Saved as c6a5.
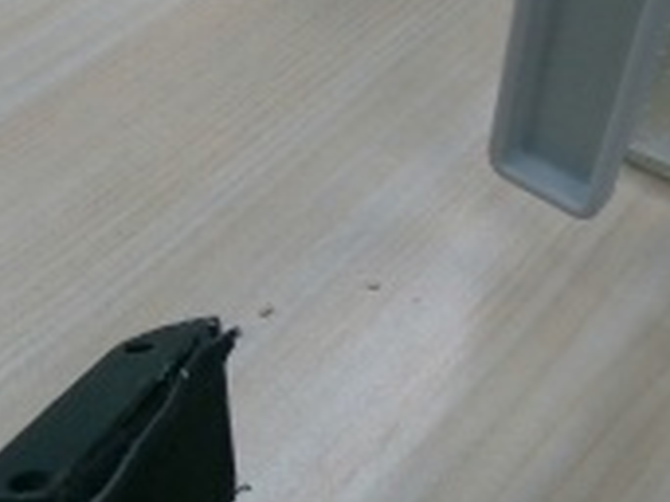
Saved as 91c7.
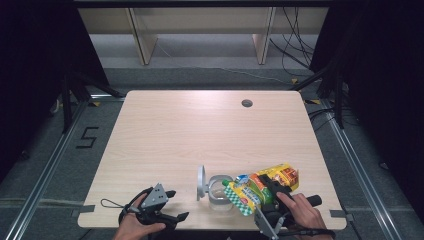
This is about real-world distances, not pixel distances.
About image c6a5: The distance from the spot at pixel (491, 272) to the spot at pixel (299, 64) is 0.07 m.
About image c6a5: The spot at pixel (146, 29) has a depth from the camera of 0.21 m.
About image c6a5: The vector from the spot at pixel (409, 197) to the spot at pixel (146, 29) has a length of 0.08 m.
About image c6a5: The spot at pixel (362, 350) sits 0.15 m from the camera.
